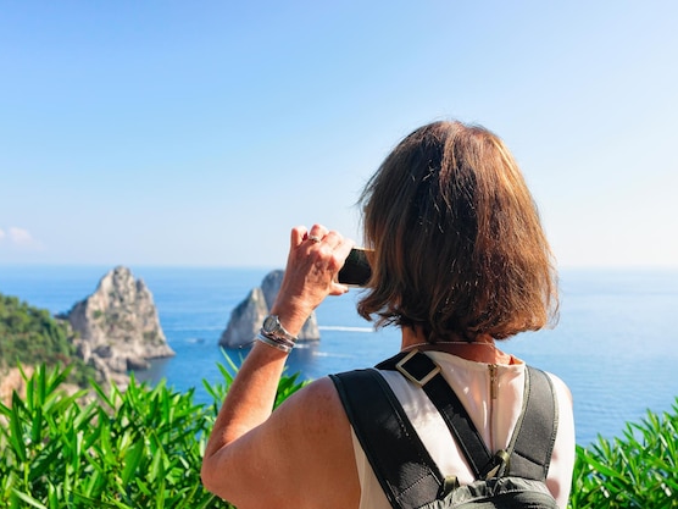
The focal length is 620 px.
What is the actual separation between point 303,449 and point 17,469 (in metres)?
1.07

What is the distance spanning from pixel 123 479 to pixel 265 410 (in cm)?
71

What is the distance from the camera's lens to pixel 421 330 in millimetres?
706

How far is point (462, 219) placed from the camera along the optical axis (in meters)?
0.67

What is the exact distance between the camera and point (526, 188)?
0.73 m

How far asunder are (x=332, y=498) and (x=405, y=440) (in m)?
0.09

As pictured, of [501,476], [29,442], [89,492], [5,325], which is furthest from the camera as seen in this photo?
[5,325]

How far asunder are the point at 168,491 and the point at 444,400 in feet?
3.07

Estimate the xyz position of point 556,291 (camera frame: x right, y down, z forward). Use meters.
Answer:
(0.27, 0.05, 0.77)

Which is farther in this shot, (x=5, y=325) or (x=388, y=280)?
(x=5, y=325)

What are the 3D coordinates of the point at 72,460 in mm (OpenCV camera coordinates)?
(-577, 446, 1352)

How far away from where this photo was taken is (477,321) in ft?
2.24

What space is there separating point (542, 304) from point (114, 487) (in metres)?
0.99

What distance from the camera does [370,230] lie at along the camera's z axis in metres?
0.73

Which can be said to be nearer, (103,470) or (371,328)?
(371,328)

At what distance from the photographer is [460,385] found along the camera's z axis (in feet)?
2.07

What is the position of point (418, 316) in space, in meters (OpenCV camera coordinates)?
(0.09, 0.07, 0.69)

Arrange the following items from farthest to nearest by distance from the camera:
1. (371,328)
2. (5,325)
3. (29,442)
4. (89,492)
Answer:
(5,325), (29,442), (89,492), (371,328)

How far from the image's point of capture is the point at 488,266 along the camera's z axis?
673 mm

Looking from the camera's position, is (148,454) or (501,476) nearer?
(501,476)

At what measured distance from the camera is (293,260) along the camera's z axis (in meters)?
0.71

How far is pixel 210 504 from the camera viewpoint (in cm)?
129

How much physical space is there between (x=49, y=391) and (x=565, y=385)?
1.30m
